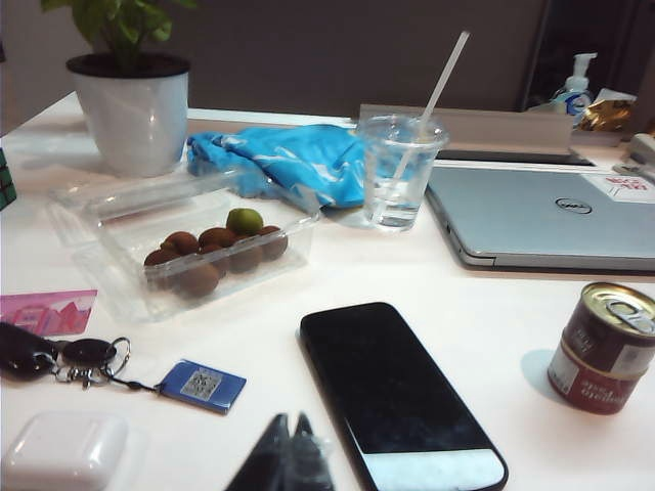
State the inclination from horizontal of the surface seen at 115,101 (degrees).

84

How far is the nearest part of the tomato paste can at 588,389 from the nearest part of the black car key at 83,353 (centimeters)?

29.9

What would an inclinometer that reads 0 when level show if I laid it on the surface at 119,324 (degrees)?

0

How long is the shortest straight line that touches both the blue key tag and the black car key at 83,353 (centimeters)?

4.1

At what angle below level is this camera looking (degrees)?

31

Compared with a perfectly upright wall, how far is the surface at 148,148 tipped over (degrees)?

7

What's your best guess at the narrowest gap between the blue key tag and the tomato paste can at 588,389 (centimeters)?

21.0

